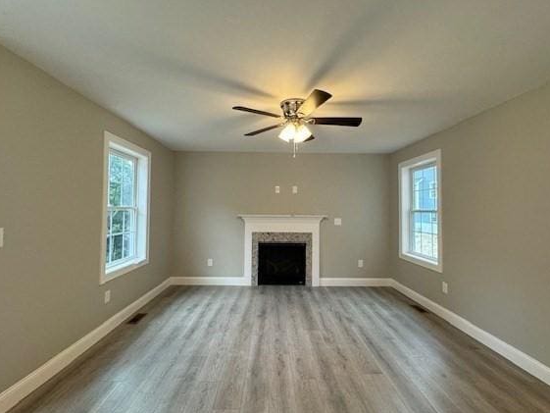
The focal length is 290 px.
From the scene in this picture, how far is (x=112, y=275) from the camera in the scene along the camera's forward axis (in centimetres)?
324

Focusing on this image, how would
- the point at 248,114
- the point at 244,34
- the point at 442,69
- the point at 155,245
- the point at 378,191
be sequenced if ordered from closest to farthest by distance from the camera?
1. the point at 244,34
2. the point at 442,69
3. the point at 248,114
4. the point at 155,245
5. the point at 378,191

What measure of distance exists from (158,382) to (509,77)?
11.6 feet

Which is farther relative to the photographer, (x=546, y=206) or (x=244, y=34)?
(x=546, y=206)

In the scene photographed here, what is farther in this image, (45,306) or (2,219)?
(45,306)

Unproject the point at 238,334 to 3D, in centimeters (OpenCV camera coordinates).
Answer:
(-39, 136, 315)

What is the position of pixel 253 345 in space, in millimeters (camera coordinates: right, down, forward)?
(-213, 1358, 2876)

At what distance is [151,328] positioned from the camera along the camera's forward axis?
10.7ft

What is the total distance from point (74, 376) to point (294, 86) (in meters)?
2.91

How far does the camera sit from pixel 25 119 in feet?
6.70

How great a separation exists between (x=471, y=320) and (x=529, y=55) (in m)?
2.60

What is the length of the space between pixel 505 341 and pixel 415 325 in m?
0.88

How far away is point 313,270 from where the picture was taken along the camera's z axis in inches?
205

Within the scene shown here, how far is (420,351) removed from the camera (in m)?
2.81

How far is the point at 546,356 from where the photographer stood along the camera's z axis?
2338mm

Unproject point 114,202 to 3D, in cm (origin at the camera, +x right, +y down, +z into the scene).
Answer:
(-198, -5, 358)

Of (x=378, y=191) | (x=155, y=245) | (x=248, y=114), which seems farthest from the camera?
(x=378, y=191)

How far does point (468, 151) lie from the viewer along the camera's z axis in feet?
10.8

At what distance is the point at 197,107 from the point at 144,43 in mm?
1107

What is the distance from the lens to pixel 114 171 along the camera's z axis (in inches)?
140

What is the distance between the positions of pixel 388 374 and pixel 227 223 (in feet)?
11.4

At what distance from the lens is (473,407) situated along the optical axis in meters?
2.01

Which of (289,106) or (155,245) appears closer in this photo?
(289,106)
